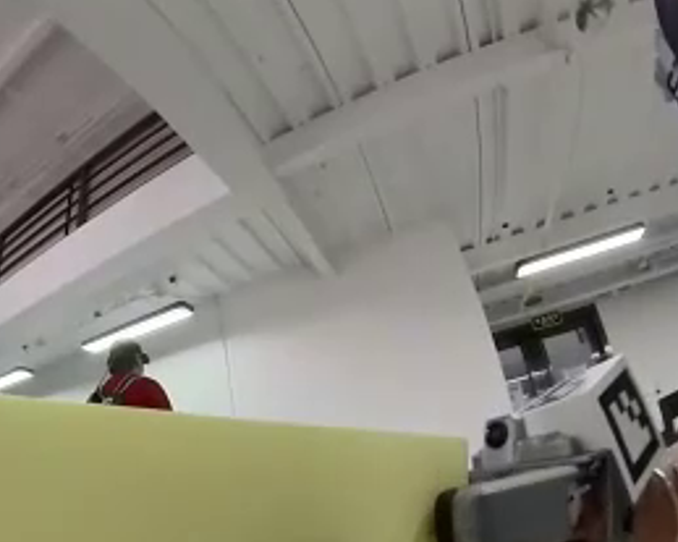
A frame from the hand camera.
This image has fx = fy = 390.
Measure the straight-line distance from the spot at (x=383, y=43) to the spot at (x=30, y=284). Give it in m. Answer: 2.913 m
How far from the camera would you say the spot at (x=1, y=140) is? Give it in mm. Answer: 4777 mm
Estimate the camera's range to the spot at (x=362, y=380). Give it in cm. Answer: 289.8 cm
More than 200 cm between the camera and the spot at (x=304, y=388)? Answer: Yes
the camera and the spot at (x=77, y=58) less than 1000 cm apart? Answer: Yes
